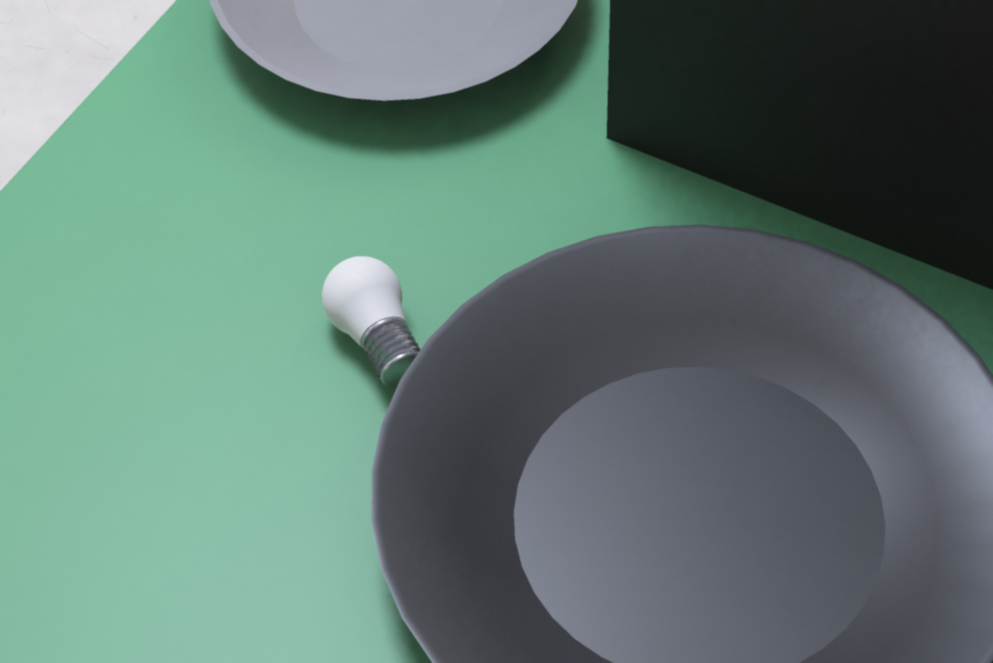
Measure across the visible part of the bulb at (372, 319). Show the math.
Actual span ~ 2.2 cm
Endpoints: (352, 337), (401, 296)
Apparent span = sqrt((401 - 352)**2 + (337 - 296)**2) = 64 px
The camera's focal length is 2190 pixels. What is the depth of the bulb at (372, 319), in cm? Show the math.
Distance = focal length * actual span / apparent span = 2190 * 2.2 / 64 = 75.3 cm
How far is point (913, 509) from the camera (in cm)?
69.6
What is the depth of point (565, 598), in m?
0.683
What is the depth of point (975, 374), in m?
0.706
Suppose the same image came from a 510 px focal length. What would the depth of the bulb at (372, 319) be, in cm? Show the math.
Distance = focal length * actual span / apparent span = 510 * 2.2 / 64 = 17.5 cm
